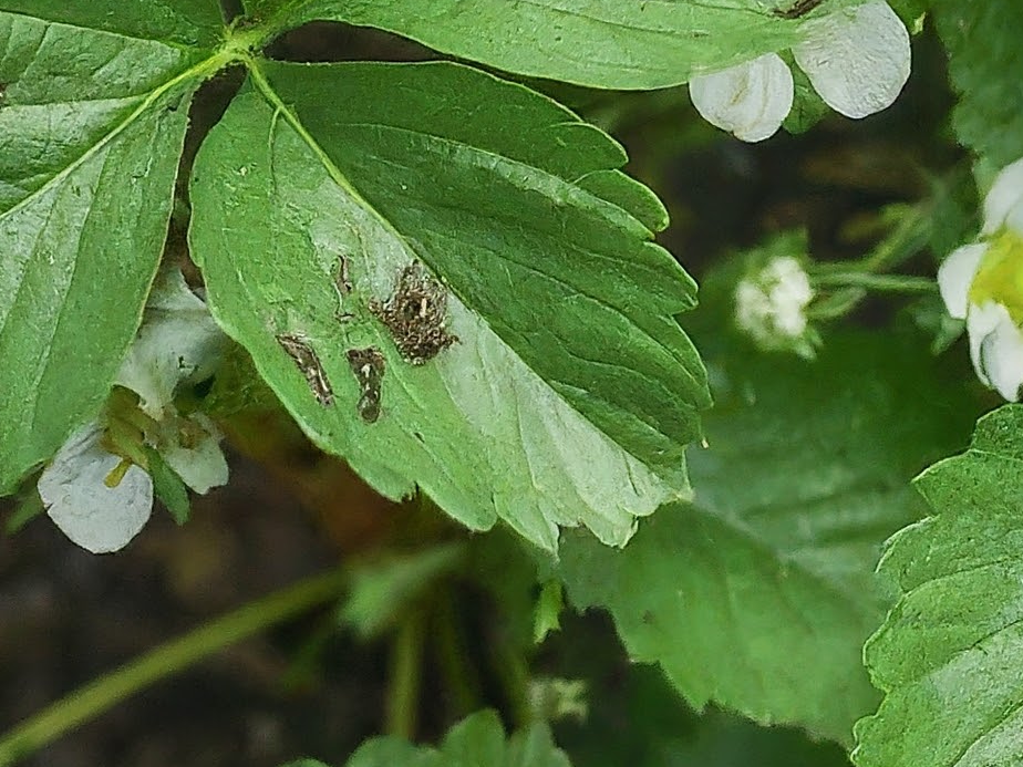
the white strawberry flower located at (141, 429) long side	2.1 cm
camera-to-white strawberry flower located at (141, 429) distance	19.6 cm
